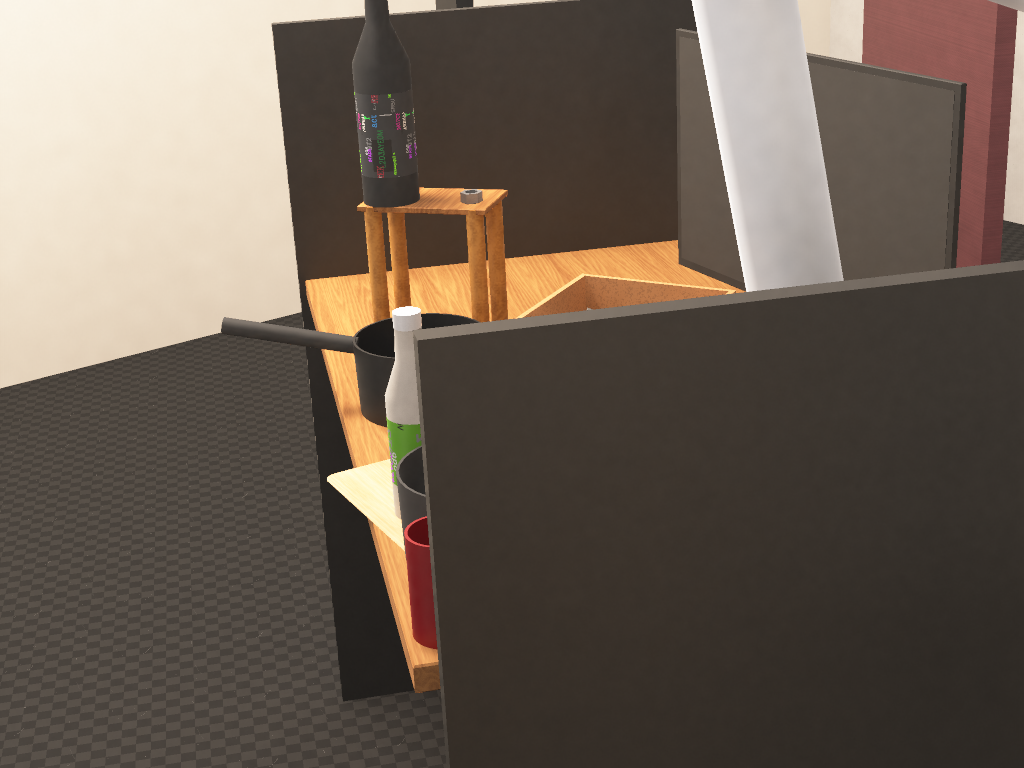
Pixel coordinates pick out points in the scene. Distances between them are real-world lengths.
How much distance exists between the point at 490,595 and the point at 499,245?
1.125 m

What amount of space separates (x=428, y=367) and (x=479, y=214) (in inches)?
41.81

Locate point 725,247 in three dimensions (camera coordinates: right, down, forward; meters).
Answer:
(0.290, -0.186, 2.098)

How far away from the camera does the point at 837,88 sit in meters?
1.824

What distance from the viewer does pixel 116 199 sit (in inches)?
174.62

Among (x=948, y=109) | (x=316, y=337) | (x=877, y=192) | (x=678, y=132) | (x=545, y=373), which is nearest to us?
(x=545, y=373)

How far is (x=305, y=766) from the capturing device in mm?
2619

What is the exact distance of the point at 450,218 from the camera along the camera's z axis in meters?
2.522

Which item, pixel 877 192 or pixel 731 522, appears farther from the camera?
pixel 877 192

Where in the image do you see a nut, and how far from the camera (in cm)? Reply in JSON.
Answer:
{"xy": [471, 196], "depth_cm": 203.9}

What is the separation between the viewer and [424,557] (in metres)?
1.389

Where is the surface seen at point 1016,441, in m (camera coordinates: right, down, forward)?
(0.355, 0.040, 1.086)

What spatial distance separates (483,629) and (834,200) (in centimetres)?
99.8

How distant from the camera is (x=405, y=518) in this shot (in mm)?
1550

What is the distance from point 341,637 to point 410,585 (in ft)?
4.520

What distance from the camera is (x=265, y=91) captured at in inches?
181.63

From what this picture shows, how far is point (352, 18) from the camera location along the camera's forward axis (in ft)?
7.803

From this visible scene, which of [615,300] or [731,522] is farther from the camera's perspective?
[615,300]
